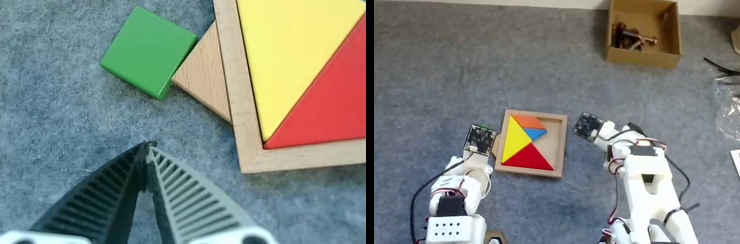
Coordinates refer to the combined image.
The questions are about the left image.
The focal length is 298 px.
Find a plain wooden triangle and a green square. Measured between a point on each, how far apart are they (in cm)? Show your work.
Plain wooden triangle: at (207, 77), depth: about 13.7 cm
Green square: at (148, 52), depth: about 14.5 cm
Difference in the image plane: about 3.0 cm
Depth difference = 14.5 - 13.7 = 0.8 cm
Distance = sqrt(difference in the image plane^2 + depth difference^2) = sqrt(3.0^2 + 0.8^2) = 3.1 cm
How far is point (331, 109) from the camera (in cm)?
11.9
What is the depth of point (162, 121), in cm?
14.9
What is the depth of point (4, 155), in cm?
16.9
